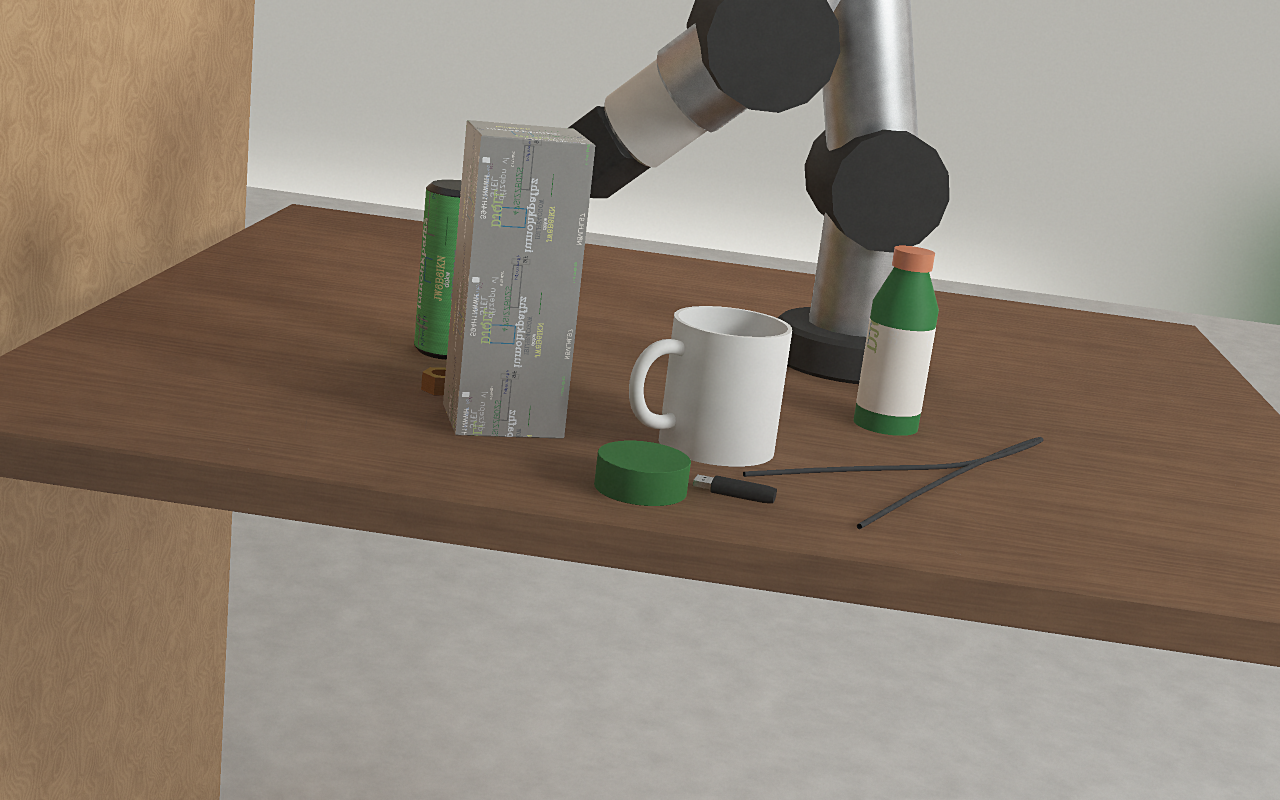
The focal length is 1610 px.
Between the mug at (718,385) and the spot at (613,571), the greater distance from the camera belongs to the spot at (613,571).
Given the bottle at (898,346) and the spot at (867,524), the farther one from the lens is the bottle at (898,346).
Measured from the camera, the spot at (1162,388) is 143 cm away.
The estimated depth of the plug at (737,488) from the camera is 103 cm.
